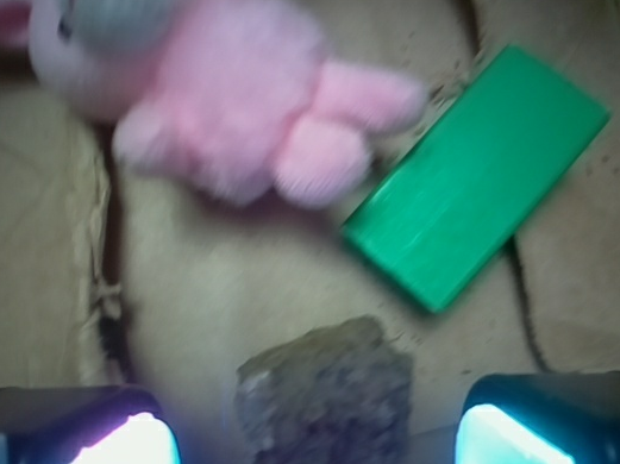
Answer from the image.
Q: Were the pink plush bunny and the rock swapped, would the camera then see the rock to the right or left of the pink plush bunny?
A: left
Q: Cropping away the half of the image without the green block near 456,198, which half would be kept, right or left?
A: right
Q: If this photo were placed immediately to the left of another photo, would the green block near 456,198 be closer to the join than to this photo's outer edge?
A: yes
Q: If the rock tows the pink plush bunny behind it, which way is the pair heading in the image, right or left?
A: right
